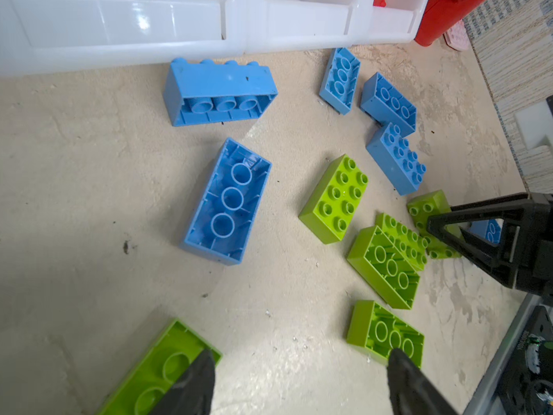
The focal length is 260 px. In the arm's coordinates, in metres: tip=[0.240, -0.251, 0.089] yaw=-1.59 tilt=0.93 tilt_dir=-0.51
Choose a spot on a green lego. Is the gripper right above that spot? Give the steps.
Green lego: pixel (379, 332)
Going straight down, the gripper lands at: (228, 339)
Error right in the picture ~ 0.111 m
Error up in the picture ~ -0.002 m
Picture right, in the arm's axes = (cos(yaw), sin(yaw)) = (cos(-1.59), sin(-1.59)) = (-0.019, -1.000)
Picture up, in the arm's axes = (-sin(yaw), cos(yaw)) = (1.000, -0.019)
Move = error right * picture right + error up * picture up = 0.111 * (-0.019, -1.000) + (-0.002) * (1.000, -0.019) = (-0.004, -0.111) m
Goal = tip + move = (0.240, -0.251) + (-0.004, -0.111) = (0.236, -0.362) m
Length of the move = sqrt((-0.004)**2 + (-0.111)**2) = 0.111 m
Lined up (within 0.02 m)? 0.111 >= 0.02, so no
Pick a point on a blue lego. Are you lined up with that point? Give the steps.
Blue lego: pixel (212, 93)
Going straight down, the gripper lands at: (228, 339)
Error right in the picture ~ -0.031 m
Error up in the picture ~ 0.125 m
Picture right, in the arm's axes = (cos(yaw), sin(yaw)) = (cos(-1.59), sin(-1.59)) = (-0.019, -1.000)
Picture up, in the arm's axes = (-sin(yaw), cos(yaw)) = (1.000, -0.019)
Move = error right * picture right + error up * picture up = -0.031 * (-0.019, -1.000) + 0.125 * (1.000, -0.019) = (0.126, 0.029) m
Goal = tip + move = (0.240, -0.251) + (0.126, 0.029) = (0.366, -0.222) m
Length of the move = sqrt(0.126**2 + 0.029**2) = 0.129 m
Lined up (within 0.02 m)? 0.129 >= 0.02, so no
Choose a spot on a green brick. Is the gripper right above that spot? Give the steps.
Green brick: pixel (327, 213)
Going straight down, the gripper lands at: (228, 339)
Error right in the picture ~ 0.060 m
Error up in the picture ~ 0.077 m
Picture right, in the arm's axes = (cos(yaw), sin(yaw)) = (cos(-1.59), sin(-1.59)) = (-0.019, -1.000)
Picture up, in the arm's axes = (-sin(yaw), cos(yaw)) = (1.000, -0.019)
Move = error right * picture right + error up * picture up = 0.060 * (-0.019, -1.000) + 0.077 * (1.000, -0.019) = (0.076, -0.061) m
Goal = tip + move = (0.240, -0.251) + (0.076, -0.061) = (0.316, -0.312) m
Length of the move = sqrt(0.076**2 + (-0.061)**2) = 0.097 m
Lined up (within 0.02 m)? 0.097 >= 0.02, so no
